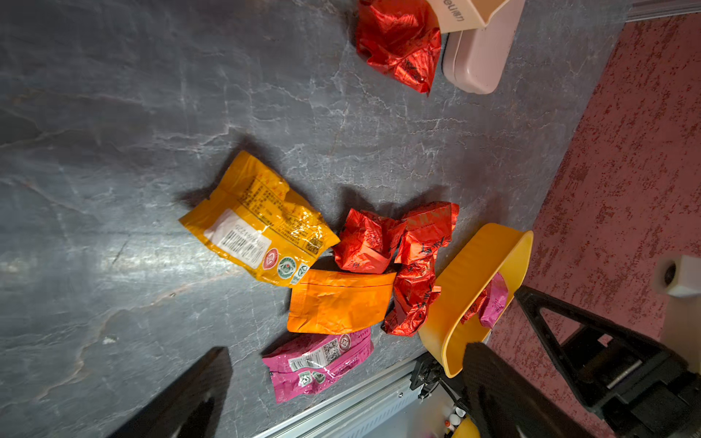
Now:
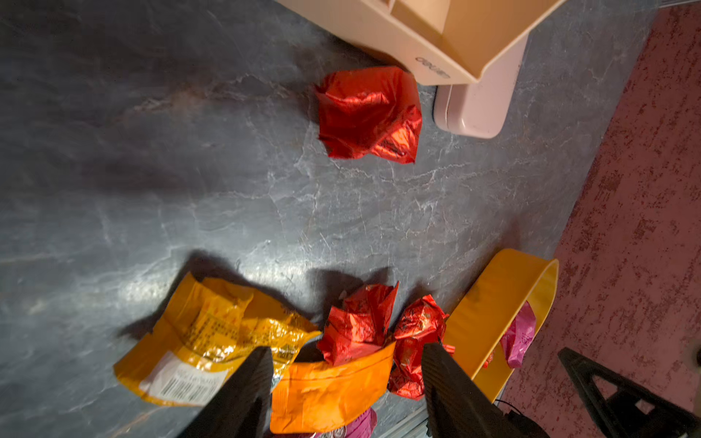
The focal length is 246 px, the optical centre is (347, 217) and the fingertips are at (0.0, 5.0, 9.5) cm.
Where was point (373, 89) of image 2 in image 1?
[407, 11]
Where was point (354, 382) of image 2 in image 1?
[362, 296]
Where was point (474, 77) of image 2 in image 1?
[483, 20]
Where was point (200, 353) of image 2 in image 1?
[254, 214]
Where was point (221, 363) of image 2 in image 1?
[269, 230]
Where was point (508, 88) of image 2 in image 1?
[503, 55]
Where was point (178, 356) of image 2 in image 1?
[237, 212]
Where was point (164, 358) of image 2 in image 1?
[224, 214]
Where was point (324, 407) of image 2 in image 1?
[336, 311]
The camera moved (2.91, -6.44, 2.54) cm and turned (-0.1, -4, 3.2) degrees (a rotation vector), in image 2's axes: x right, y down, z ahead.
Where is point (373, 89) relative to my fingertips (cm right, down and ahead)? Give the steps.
Same point in image 1: (407, 11)
Lens distortion: small
Corrected for the turn = (407, 11) rotated by (0.1, 4, -3.2) degrees = (414, 3)
Parallax in y = 3 - 89 = -86 px
Pixels from centre = 3 - 217 = -214 px
Depth = (focal length * move down - pixels from centre * move ahead) / parallax = (246 * (-6.44) - (-214) * 2.54) / (-86) = (-1584.24 - (-543.56)) / (-86) = -1040.68 / (-86) = 12.1 cm
Right of the camera: about 1.3 cm
Down from the camera: about -5.9 cm
From the fingertips = (right, down, depth) - fingertips = (1.3, -5.9, 12.1) - (0.0, 5.0, 9.5) = (1.3, -10.9, 2.6) cm
Would closing now pinch that exact spot? no
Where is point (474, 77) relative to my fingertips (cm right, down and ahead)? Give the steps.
Same point in image 1: (483, 20)
Lens distortion: small, but non-square pixels can throw off triangulation
Estimated depth: about 15.5 cm
Right of the camera: about 8.1 cm
Down from the camera: about -8.3 cm
From the fingertips = (right, down, depth) - fingertips = (8.1, -8.3, 15.5) - (0.0, 5.0, 9.5) = (8.1, -13.3, 6.0) cm
Would closing now pinch that exact spot? no
